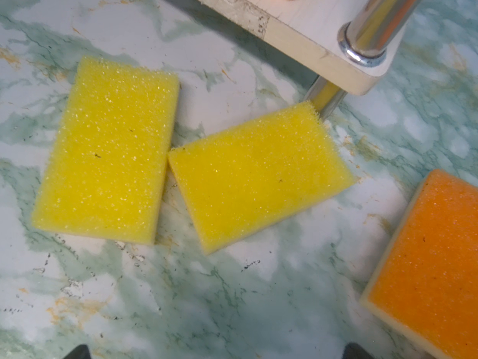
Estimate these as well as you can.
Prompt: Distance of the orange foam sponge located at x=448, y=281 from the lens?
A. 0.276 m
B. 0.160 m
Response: B

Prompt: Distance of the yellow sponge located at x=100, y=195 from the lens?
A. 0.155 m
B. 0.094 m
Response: A

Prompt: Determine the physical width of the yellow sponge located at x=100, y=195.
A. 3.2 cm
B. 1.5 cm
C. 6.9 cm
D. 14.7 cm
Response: C

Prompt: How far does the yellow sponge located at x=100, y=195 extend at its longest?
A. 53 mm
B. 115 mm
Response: B

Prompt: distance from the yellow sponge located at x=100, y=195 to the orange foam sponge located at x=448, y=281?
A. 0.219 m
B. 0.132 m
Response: A

